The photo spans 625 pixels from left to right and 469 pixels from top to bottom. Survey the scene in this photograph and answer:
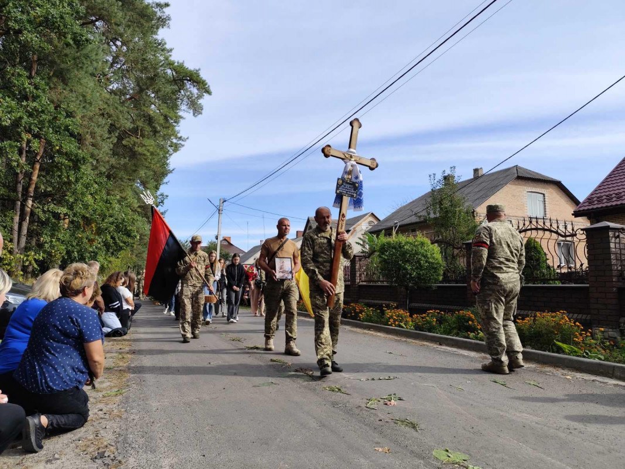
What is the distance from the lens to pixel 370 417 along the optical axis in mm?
3912

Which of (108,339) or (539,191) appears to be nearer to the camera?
(108,339)

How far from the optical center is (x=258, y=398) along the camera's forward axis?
4.56 m

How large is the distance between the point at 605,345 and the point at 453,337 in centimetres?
234

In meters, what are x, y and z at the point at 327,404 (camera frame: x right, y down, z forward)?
(0.13, 1.55, 4.33)

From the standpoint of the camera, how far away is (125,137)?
2512cm

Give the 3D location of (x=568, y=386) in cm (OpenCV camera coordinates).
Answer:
(281, 167, 520)

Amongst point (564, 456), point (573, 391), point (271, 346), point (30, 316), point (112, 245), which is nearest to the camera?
point (564, 456)

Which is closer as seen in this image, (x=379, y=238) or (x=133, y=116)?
(x=379, y=238)

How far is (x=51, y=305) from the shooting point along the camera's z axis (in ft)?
11.7

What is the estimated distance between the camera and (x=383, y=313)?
13.3 meters

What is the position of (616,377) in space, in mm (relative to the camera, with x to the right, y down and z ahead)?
(3637, 1706, 5676)

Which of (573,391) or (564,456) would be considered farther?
(573,391)

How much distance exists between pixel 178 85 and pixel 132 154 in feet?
17.1

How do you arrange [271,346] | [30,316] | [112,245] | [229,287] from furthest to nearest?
1. [112,245]
2. [229,287]
3. [271,346]
4. [30,316]

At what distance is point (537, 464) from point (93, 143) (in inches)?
880

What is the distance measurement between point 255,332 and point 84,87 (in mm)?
14548

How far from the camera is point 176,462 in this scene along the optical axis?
306cm

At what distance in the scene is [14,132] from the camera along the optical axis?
55.2 feet

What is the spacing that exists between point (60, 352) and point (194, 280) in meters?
5.28

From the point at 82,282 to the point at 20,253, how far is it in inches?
704

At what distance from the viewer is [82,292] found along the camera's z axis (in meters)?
3.70

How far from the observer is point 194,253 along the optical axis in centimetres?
927
